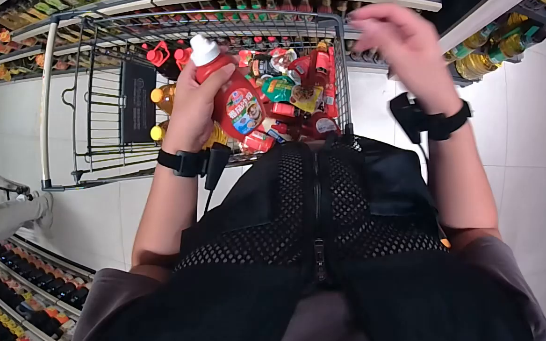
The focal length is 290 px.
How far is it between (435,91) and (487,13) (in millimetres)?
546

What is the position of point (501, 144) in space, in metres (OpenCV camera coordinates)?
(1.392, -0.116, 1.345)

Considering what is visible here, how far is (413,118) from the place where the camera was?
33.3 centimetres

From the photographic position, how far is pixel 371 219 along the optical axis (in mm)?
276

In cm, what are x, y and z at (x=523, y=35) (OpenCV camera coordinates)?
(82.9, -41.5, 59.2)

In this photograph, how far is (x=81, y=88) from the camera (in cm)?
63.9

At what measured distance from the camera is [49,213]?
170.3 centimetres

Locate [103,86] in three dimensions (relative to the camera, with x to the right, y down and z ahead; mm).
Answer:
(-502, -234, 713)

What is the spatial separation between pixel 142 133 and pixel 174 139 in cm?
57.7

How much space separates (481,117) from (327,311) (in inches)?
69.21

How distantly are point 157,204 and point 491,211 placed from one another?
1.539ft

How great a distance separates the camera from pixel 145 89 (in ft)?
2.795

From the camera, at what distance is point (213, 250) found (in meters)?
0.259

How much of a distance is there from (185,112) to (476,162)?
0.388 m

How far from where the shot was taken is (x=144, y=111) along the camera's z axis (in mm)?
858

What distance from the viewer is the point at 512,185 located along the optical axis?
4.380ft

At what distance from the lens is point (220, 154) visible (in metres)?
0.419
